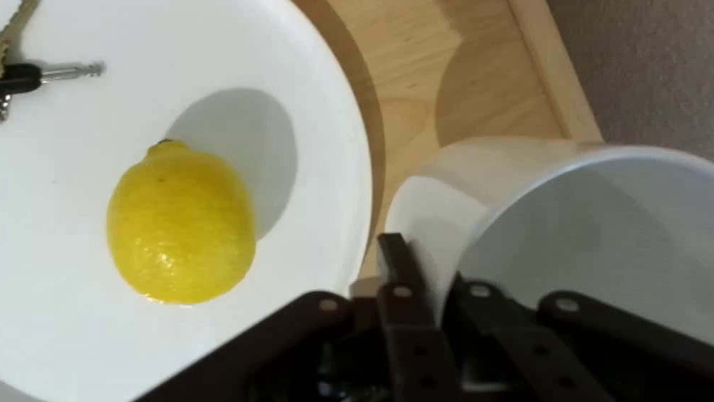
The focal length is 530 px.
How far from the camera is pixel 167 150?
22.9 cm

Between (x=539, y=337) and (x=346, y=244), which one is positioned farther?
(x=346, y=244)

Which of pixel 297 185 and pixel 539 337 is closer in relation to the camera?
pixel 539 337

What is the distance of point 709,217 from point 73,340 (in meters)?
0.29

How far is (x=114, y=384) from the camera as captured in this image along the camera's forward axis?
27.7cm

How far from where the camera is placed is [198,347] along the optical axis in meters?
0.28

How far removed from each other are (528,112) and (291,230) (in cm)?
14.1

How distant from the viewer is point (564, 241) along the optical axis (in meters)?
0.20

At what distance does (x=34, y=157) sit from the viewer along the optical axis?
10.34 inches

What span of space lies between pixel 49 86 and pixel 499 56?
0.768ft

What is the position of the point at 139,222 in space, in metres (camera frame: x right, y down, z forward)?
(-0.091, 0.009, 0.214)

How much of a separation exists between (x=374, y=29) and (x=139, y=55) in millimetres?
122

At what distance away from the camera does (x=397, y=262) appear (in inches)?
5.81

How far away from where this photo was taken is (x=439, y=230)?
0.15 meters

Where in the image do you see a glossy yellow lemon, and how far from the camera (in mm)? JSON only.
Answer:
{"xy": [182, 225], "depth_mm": 213}

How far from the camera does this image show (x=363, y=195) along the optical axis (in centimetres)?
27.6

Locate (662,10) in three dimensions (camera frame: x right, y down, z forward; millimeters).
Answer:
(191, -120, 348)

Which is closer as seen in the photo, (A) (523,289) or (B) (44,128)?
(A) (523,289)
